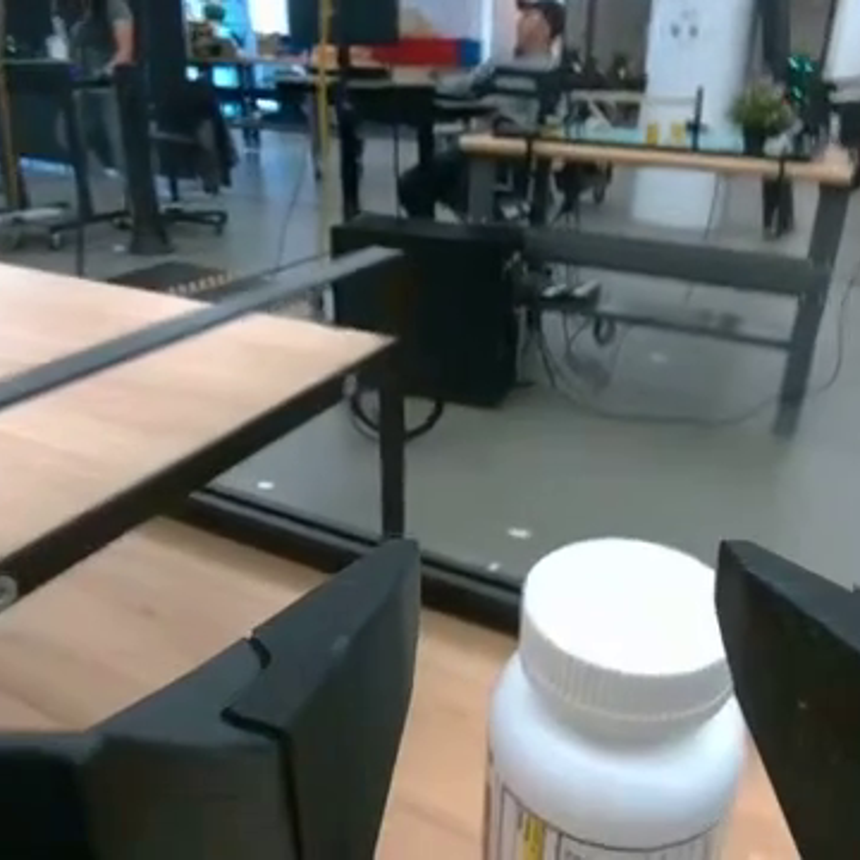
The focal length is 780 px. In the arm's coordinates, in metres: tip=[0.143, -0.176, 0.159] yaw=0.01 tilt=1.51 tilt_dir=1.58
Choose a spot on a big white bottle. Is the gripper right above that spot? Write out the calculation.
Big white bottle: pixel (617, 693)
Going straight down, the gripper lands at: (566, 742)
Gap right in the picture ≈ 0.015 m
Gap up in the picture ≈ 0.036 m
Picture right, in the arm's axes = (cos(yaw), sin(yaw)) = (cos(0.01), sin(0.01)) = (1.000, 0.010)
Picture up, in the arm's axes = (-sin(yaw), cos(yaw)) = (-0.010, 1.000)
Move = gap right · picture right + gap up · picture up = 0.015 · (1.000, 0.010) + 0.036 · (-0.010, 1.000) = (0.015, 0.036) m
Goal = tip + move = (0.143, -0.176) + (0.015, 0.036) = (0.158, -0.140) m
Distance to move = √(0.015² + 0.036²) = 0.039 m
Lined up (within 0.02 m)? 0.039 ≥ 0.02, so no
